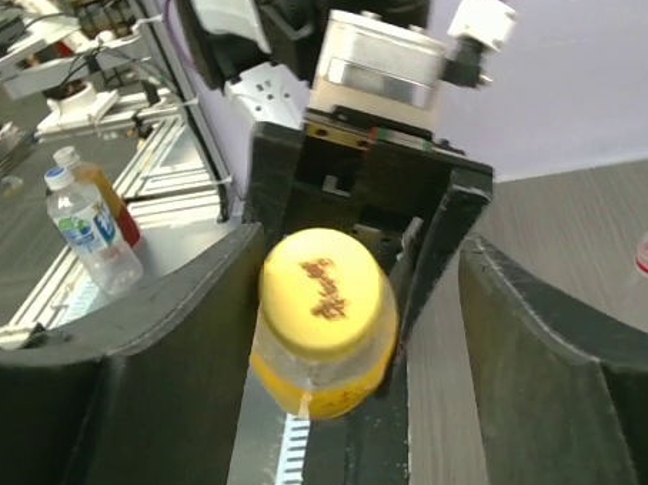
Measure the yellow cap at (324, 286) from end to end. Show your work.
Real size: about 3.0 cm
Edges: (275, 336), (365, 246)
Apparent size = sqrt((365 - 275)^2 + (336 - 246)^2) = 127 px
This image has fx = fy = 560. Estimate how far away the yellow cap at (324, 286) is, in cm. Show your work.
Depth = focal length * real size / apparent size = 560 * 3.0 / 127 = 13.2 cm
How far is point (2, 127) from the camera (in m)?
3.308
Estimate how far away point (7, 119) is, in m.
3.547
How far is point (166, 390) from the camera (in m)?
0.080
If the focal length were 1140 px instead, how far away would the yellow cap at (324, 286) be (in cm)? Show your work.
Depth = focal length * real size / apparent size = 1140 * 3.0 / 127 = 26.9 cm
